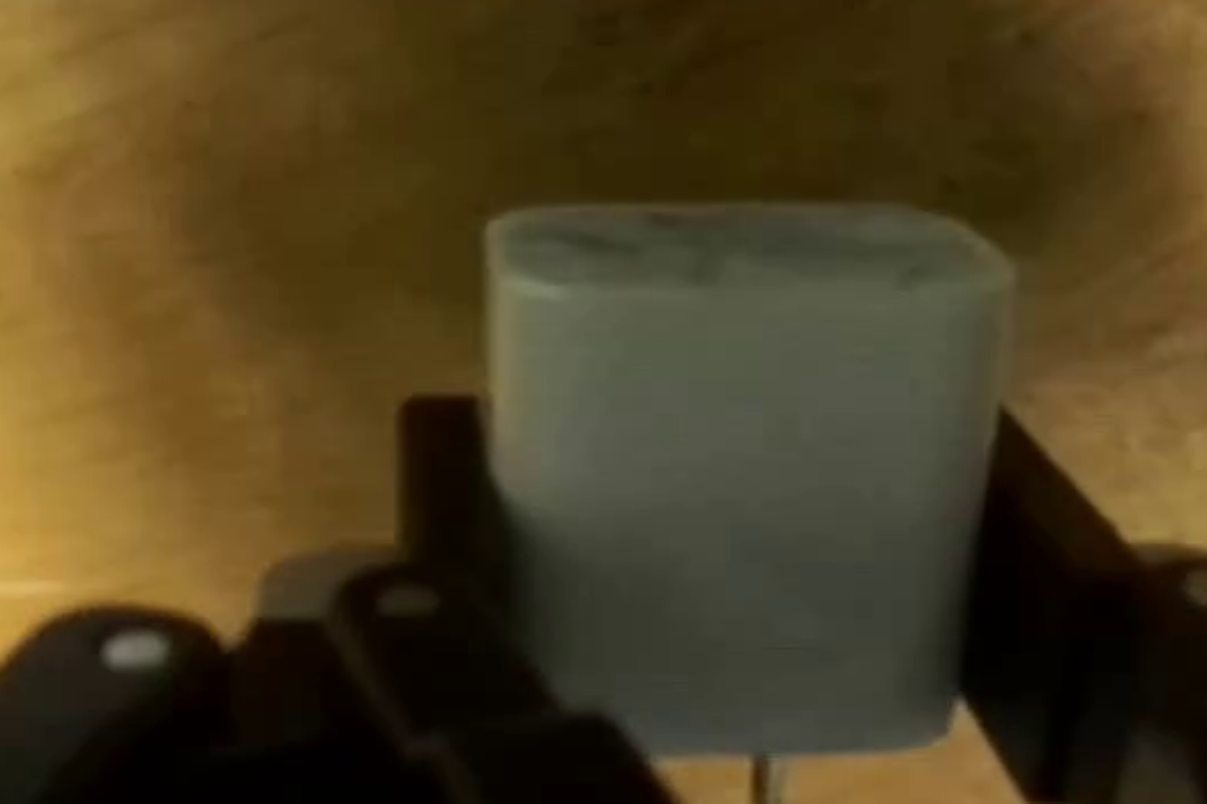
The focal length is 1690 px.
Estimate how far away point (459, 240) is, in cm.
20.8
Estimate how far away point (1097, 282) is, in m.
0.210
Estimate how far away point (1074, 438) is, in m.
0.221
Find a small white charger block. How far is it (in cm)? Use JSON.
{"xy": [742, 349], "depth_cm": 13.7}
